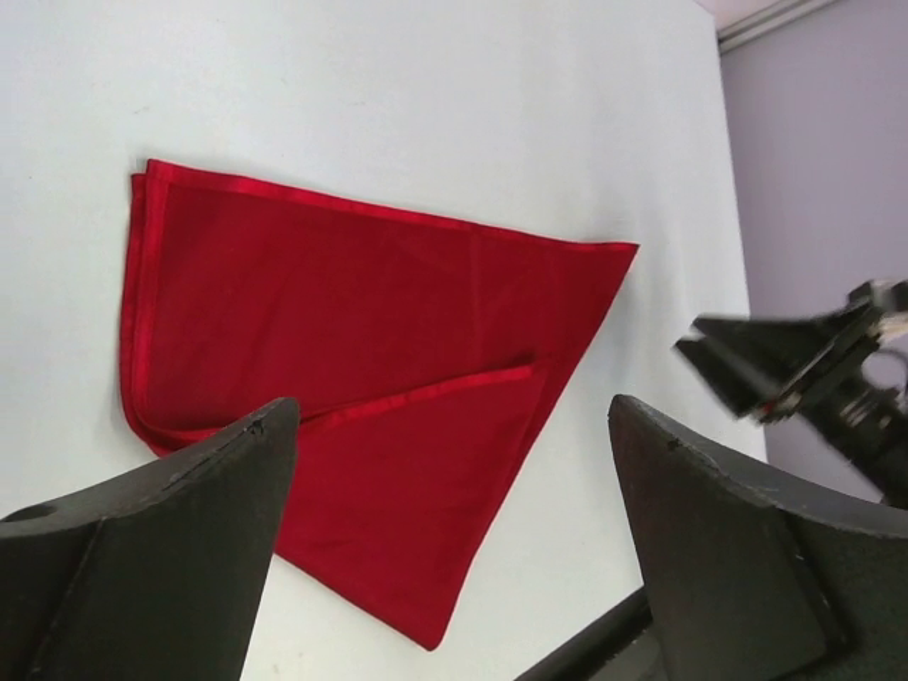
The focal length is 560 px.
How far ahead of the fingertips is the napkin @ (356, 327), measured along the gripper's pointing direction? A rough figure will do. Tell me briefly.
Approximately 6 in.
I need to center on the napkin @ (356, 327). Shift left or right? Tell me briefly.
Should be left.
